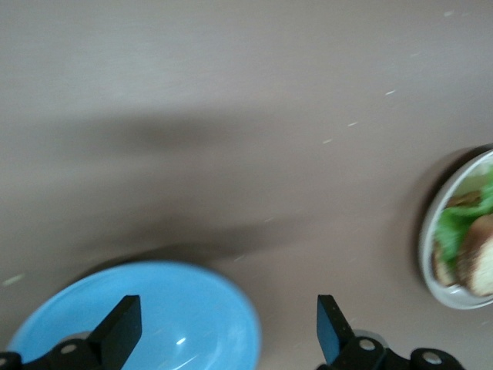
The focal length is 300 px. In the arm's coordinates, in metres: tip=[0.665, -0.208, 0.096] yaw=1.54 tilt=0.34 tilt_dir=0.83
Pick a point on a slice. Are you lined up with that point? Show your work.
Slice: at (474, 257)
Where the gripper would land: (204, 223)
Error right in the picture ≈ 0.280 m
Error up in the picture ≈ -0.063 m
Picture right, in the arm's axes = (cos(yaw), sin(yaw)) = (cos(1.54), sin(1.54)) = (0.031, 1.000)
Picture up, in the arm's axes = (-sin(yaw), cos(yaw)) = (-1.000, 0.031)
Move = error right * picture right + error up * picture up = 0.280 * (0.031, 1.000) + (-0.063) * (-1.000, 0.031) = (0.072, 0.278) m
Goal = tip + move = (0.665, -0.208) + (0.072, 0.278) = (0.737, 0.070) m
Length of the move = sqrt(0.072^2 + 0.278^2) = 0.287 m
Lined up (within 0.02 m)? 0.287 >= 0.02, so no
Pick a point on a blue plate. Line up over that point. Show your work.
Blue plate: at (199, 321)
Where the gripper would land: (204, 223)
Error right in the picture ≈ -0.013 m
Error up in the picture ≈ -0.097 m
Picture right, in the arm's axes = (cos(yaw), sin(yaw)) = (cos(1.54), sin(1.54)) = (0.031, 1.000)
Picture up, in the arm's axes = (-sin(yaw), cos(yaw)) = (-1.000, 0.031)
Move = error right * picture right + error up * picture up = -0.013 * (0.031, 1.000) + (-0.097) * (-1.000, 0.031) = (0.097, -0.016) m
Goal = tip + move = (0.665, -0.208) + (0.097, -0.016) = (0.762, -0.224) m
Length of the move = sqrt(0.097^2 + (-0.016)^2) = 0.098 m
Lined up already (within 0.02 m)? 0.098 >= 0.02, so no
